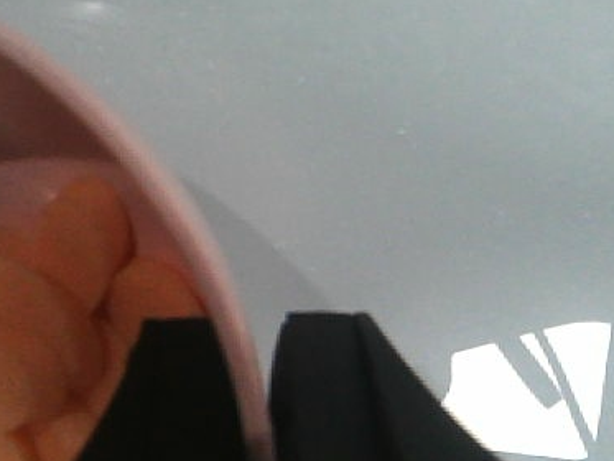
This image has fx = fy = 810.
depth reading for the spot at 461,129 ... 5.8 inches.
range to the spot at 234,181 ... 6.0 inches.
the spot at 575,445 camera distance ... 6.3 inches.
